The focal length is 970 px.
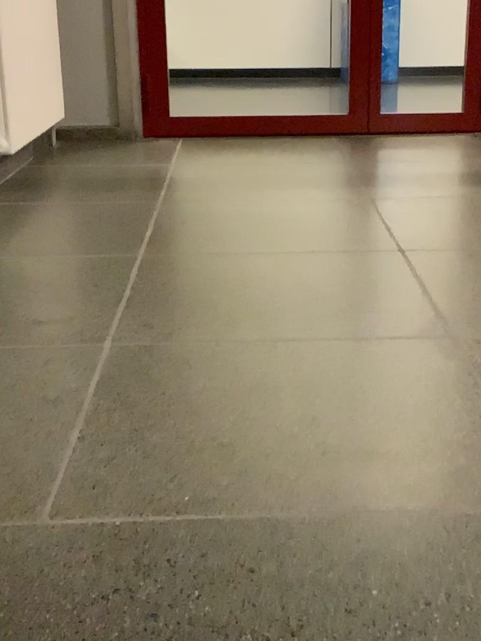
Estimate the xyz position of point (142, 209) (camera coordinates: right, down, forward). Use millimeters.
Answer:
(-319, -362, 3154)

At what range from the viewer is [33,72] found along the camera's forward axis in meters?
3.70

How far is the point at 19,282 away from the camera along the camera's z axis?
2.43 metres

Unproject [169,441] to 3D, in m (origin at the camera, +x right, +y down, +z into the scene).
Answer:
(-0.12, 0.20, 1.61)

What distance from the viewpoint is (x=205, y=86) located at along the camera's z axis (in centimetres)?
472

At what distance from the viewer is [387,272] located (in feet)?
8.10

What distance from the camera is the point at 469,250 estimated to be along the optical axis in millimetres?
2644

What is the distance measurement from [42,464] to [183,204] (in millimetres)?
1779

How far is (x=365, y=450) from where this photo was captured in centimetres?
157

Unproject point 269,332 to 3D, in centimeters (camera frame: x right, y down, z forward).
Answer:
(6, 2, 208)

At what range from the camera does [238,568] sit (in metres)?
1.27

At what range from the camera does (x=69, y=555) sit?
1310 millimetres

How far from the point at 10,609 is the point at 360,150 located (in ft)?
10.7

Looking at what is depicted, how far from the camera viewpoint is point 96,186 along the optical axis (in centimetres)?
350
